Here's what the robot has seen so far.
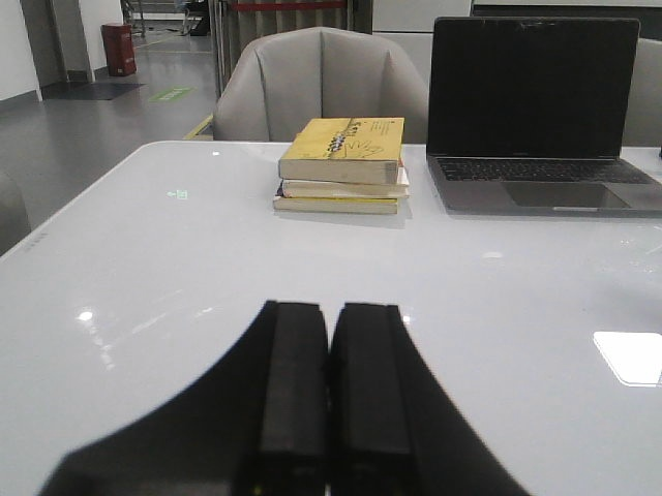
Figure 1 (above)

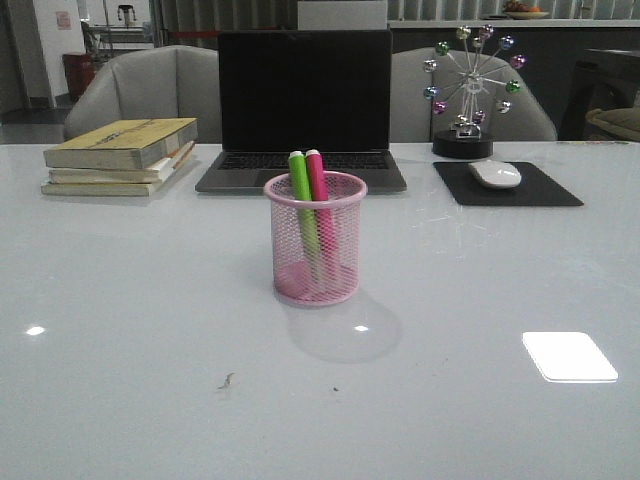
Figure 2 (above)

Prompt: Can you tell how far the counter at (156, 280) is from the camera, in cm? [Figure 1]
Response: 48.0

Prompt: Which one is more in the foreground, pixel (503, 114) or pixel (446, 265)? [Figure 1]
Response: pixel (446, 265)

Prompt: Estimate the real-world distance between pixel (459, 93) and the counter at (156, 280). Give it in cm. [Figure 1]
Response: 53.3

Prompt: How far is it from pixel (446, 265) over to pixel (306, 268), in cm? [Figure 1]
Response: 13.9

